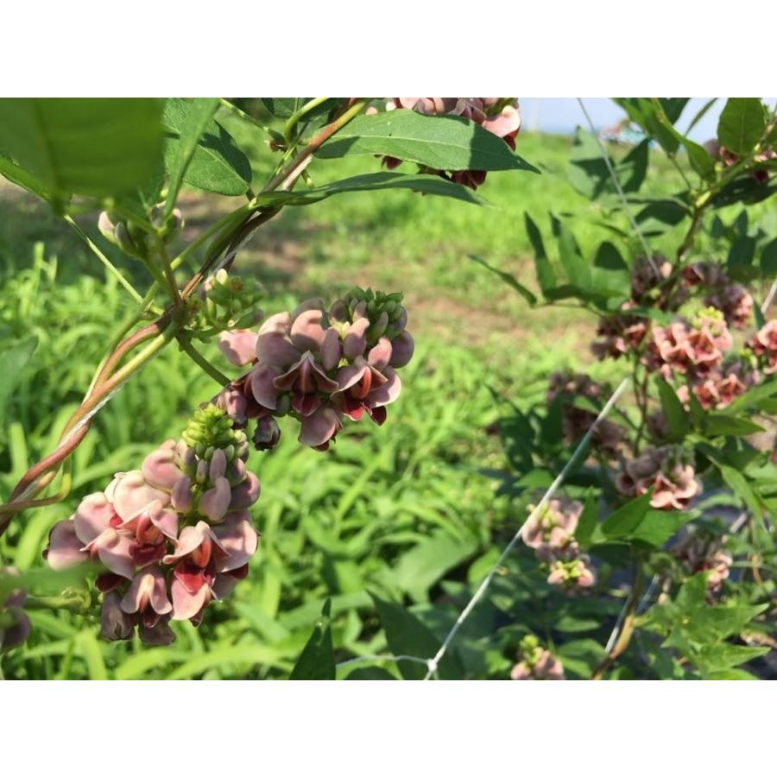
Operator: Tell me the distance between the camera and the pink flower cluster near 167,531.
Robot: 13.8 in
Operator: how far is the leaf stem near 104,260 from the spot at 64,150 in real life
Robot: 5.5 in
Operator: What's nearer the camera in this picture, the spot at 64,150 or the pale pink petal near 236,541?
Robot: the spot at 64,150
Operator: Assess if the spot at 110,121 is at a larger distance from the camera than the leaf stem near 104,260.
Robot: no
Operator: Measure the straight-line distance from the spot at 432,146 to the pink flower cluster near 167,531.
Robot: 5.2 in
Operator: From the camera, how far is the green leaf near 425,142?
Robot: 14.9 in
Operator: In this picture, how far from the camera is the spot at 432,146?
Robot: 14.9 in
